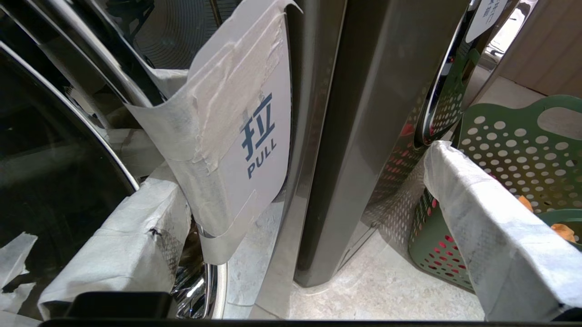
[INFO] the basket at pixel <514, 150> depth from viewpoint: 24.3 in
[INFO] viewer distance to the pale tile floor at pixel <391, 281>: 26.5 in
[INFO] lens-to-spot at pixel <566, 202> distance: 23.8 in
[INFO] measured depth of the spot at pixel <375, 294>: 25.6 in
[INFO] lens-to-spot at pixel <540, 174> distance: 24.7 in
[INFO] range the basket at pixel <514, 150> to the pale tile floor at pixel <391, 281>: 15.3 in
